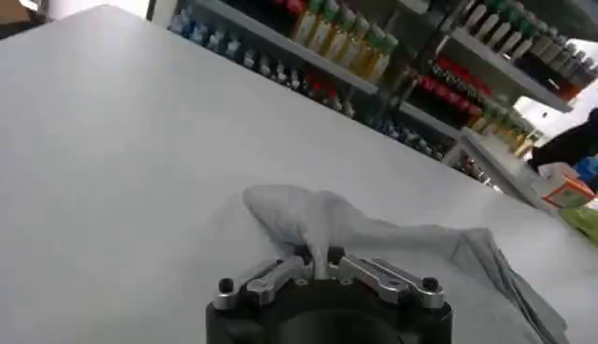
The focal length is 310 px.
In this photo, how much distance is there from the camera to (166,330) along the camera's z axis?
0.540ft

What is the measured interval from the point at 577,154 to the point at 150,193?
1707mm

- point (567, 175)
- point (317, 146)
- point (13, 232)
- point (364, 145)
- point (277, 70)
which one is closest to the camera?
point (13, 232)

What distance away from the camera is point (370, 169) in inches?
18.21

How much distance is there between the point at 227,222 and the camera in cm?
24.4

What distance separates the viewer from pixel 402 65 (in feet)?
4.154

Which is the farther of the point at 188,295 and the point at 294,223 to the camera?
the point at 294,223

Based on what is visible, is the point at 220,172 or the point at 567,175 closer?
the point at 220,172

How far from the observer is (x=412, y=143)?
5.088 feet

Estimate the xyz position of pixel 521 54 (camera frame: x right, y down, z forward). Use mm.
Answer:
(1014, -554, 1396)

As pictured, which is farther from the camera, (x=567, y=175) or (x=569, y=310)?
(x=567, y=175)

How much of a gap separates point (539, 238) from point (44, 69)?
84.1 cm

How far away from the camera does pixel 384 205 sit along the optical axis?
39.7cm

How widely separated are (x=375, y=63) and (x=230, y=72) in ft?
3.210

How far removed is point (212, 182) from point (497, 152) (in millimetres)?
1316

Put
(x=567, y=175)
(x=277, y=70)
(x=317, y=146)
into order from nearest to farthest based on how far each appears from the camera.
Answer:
(x=317, y=146)
(x=567, y=175)
(x=277, y=70)

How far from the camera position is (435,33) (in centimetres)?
113.7

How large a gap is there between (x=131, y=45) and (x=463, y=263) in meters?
0.469

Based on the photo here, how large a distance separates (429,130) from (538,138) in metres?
0.576

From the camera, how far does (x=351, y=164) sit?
1.458 ft

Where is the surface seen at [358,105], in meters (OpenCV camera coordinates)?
(0.282, -0.342, 1.488)

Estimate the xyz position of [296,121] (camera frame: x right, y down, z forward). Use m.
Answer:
(-0.005, -0.081, 0.462)

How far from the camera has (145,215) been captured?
212 millimetres
